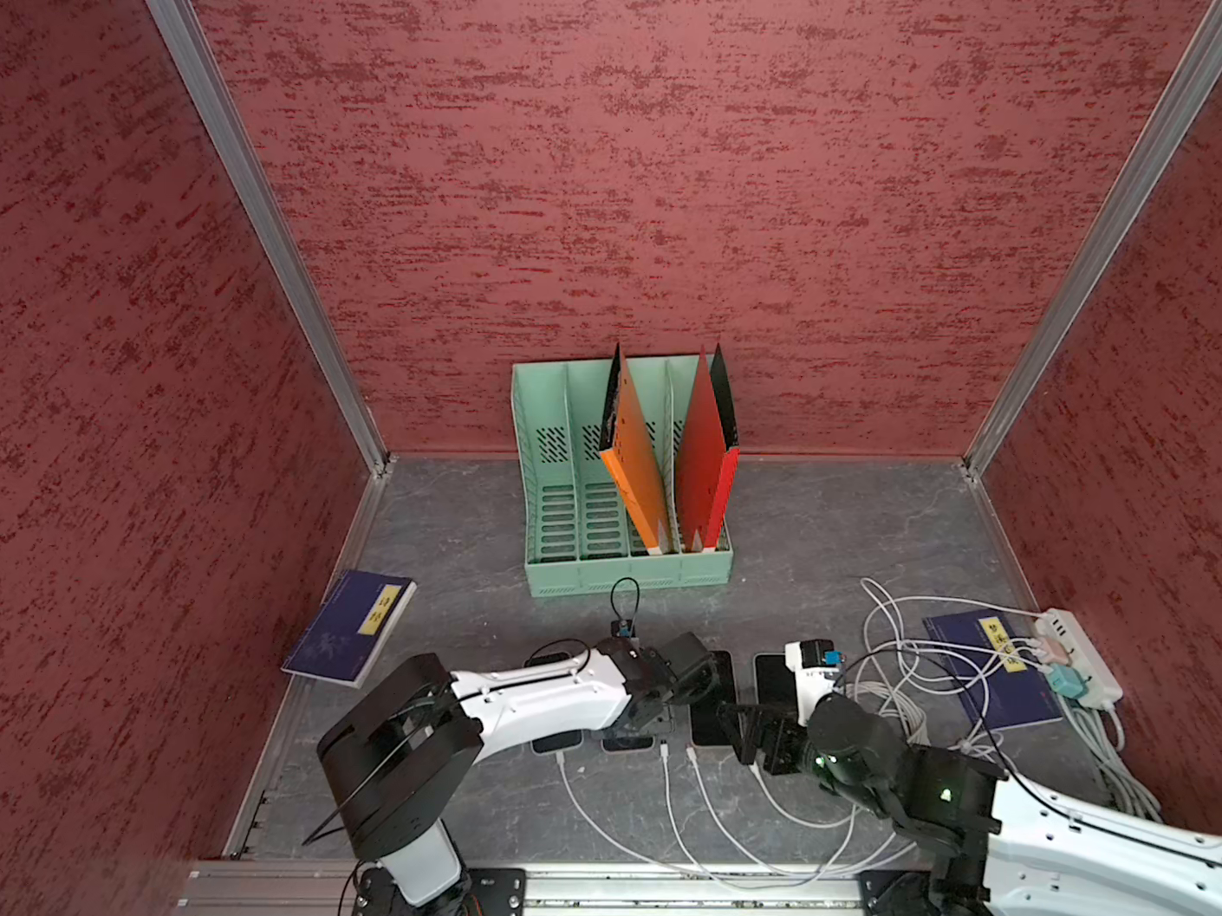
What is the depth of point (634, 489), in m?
0.87
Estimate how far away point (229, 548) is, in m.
0.84
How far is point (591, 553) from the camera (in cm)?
107.8
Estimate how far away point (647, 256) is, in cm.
94.5
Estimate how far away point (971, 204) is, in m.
0.89
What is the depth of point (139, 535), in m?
0.69
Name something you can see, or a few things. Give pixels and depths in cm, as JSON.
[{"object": "aluminium front rail", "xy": [787, 903], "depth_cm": 76.8}, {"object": "white power strip", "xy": [1103, 690], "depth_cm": 90.1}, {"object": "green plastic file organizer", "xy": [580, 535], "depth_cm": 111.3}, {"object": "orange folder", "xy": [626, 450], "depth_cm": 85.8}]
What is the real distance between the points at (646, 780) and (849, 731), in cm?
38.1
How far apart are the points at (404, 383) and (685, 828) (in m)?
0.87
